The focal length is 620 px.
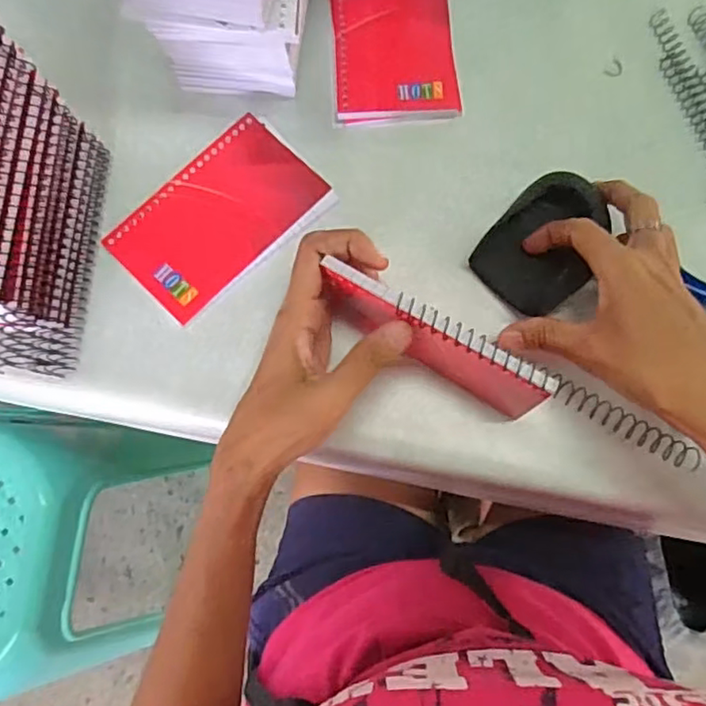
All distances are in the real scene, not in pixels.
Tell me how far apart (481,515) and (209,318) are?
0.347 meters

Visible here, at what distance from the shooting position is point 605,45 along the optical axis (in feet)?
1.382

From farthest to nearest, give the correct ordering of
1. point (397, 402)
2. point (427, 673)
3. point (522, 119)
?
point (522, 119)
point (397, 402)
point (427, 673)

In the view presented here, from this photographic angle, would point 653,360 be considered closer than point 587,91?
Yes

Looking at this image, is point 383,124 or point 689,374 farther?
point 383,124

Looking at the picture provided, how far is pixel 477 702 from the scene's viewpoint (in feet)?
0.836

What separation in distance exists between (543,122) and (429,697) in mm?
352

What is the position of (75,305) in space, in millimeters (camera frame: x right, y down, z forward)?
(-172, -30, 384)

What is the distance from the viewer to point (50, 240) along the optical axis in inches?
13.77

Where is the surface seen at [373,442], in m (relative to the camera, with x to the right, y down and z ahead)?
(0.012, 0.054, 0.375)

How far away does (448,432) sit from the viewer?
36.6 centimetres

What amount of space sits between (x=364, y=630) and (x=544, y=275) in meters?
0.255

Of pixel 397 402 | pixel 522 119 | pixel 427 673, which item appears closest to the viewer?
pixel 427 673

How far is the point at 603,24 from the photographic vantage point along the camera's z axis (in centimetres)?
42.4

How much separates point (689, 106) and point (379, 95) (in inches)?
8.21

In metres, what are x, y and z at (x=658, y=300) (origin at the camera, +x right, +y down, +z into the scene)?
(0.150, -0.026, 0.301)

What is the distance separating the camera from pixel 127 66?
1.379 feet

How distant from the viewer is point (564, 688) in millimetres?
261

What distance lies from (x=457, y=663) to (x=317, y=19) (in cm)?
40.8

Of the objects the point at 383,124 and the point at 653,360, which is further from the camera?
the point at 383,124

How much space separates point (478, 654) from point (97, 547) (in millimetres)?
976

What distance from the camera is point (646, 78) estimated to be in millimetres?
413

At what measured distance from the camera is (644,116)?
0.409 metres
